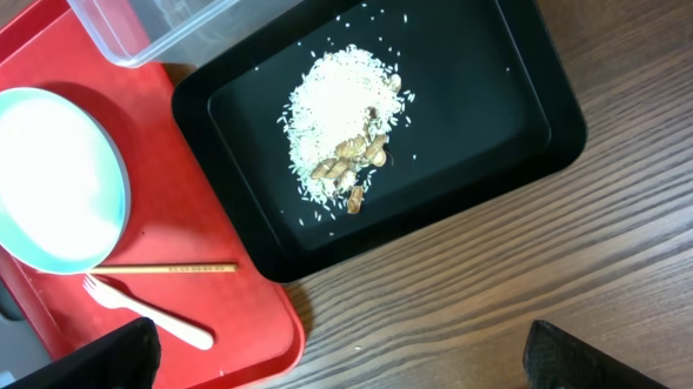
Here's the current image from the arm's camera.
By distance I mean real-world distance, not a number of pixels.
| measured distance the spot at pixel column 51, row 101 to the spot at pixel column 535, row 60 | 16.9 in |
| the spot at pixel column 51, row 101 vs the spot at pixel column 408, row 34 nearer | the spot at pixel column 408, row 34 |
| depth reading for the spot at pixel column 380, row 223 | 13.0 in |
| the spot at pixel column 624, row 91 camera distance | 11.0 in |
